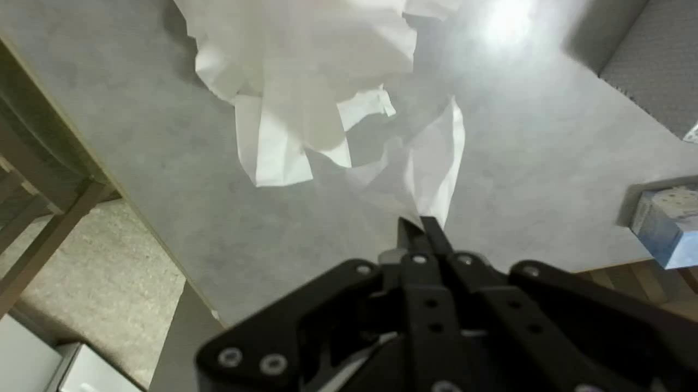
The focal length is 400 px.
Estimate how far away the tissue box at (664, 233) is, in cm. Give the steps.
Real size ≈ 10.2 cm
Opposite edges: (664, 189), (664, 267)
Size in the image = 267 - 189 = 78 px
Distance = focal length · real size / size in the image = 400 · 10.2 / 78 = 52.3 cm
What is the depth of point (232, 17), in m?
0.325
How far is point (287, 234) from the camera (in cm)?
58.5
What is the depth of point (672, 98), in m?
0.336
